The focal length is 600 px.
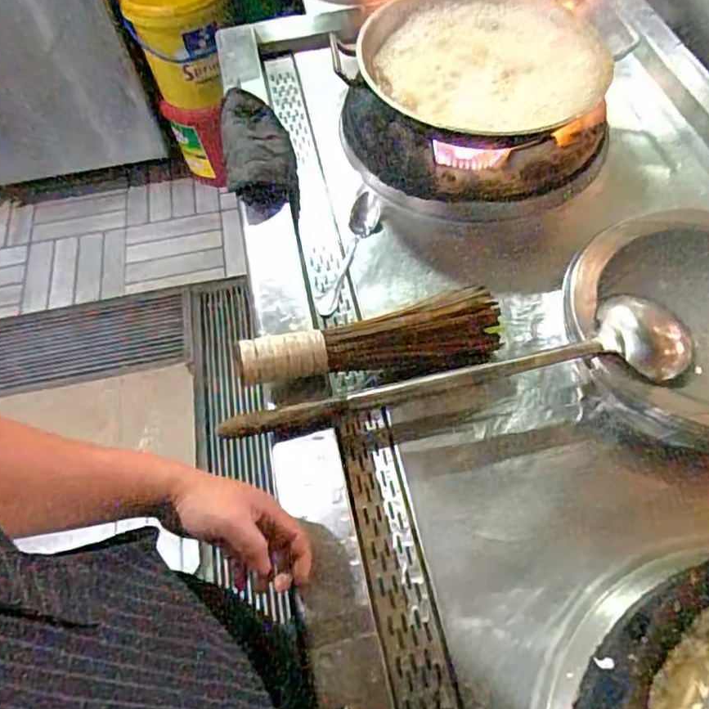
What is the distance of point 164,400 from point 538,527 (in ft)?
4.000

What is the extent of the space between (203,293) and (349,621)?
1359 mm

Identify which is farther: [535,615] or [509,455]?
[509,455]

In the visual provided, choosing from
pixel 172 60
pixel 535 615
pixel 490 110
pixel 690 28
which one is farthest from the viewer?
pixel 172 60

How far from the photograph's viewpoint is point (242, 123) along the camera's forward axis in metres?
0.870

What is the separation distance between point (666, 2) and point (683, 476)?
2.677 ft

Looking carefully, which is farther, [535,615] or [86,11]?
[86,11]

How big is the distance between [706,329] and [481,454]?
29.5 centimetres

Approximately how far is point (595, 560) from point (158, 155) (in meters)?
1.852

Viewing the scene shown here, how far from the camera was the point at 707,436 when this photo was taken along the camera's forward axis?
2.081 feet

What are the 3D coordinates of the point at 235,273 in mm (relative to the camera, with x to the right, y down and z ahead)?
(-352, -243, 1786)

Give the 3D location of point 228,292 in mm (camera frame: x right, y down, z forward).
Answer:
(-360, -180, 1723)

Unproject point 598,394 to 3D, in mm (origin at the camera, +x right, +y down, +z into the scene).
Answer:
(276, 44, 685)

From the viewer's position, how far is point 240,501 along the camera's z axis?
532 millimetres

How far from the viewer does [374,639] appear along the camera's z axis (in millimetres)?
543

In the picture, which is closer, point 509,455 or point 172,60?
point 509,455

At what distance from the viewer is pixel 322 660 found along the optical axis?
1.770ft

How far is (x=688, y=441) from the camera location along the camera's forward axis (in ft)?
2.108

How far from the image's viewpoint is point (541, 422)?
68.8 cm

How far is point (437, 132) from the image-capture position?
2.620 ft

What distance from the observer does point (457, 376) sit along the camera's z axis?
0.648m

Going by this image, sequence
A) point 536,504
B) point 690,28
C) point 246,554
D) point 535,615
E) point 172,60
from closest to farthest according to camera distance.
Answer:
point 246,554
point 535,615
point 536,504
point 690,28
point 172,60

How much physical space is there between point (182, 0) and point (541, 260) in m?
1.242
